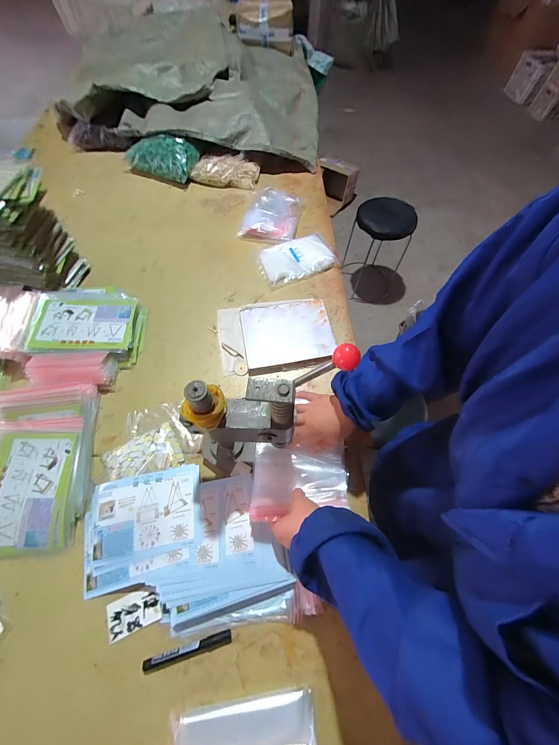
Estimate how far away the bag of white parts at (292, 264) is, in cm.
86.4
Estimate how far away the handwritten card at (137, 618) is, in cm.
47.4
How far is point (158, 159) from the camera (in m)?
0.977
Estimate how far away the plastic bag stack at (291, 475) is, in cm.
51.1
